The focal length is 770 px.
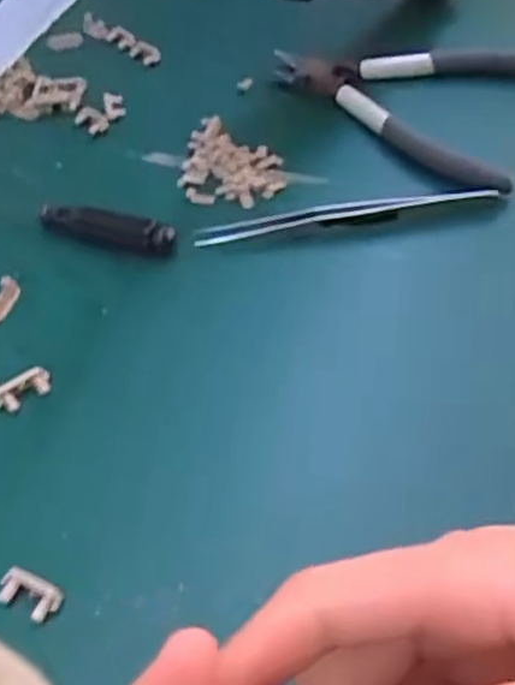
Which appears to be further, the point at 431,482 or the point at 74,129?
the point at 431,482

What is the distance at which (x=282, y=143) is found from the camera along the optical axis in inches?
15.49

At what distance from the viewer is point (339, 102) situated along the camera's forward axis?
386 mm

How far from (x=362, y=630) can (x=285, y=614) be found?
0.017m

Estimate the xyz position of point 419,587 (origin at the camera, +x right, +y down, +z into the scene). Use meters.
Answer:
(0.035, 0.053, 0.166)

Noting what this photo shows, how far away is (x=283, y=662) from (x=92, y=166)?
26.2cm

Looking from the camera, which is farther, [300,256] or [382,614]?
[300,256]

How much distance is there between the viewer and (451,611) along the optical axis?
0.164m

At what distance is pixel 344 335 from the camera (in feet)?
1.227

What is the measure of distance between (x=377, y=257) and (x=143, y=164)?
118 millimetres

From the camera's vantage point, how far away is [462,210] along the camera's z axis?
33.5cm

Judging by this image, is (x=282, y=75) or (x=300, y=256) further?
(x=282, y=75)

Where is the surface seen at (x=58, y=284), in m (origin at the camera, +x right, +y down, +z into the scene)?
(-0.081, -0.024, 0.315)

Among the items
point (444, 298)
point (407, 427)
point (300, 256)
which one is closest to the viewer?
point (300, 256)

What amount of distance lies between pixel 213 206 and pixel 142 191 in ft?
0.108

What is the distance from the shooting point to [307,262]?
1.111ft

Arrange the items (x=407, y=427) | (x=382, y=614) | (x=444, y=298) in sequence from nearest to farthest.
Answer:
(x=382, y=614), (x=444, y=298), (x=407, y=427)

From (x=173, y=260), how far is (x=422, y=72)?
0.181 m

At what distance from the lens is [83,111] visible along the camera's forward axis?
384 mm

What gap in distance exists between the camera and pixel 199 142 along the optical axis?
0.369m

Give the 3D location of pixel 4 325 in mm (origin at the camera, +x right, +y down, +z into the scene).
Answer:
(-99, -7, 304)

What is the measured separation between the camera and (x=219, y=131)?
369 mm

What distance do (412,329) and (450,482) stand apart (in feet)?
0.338
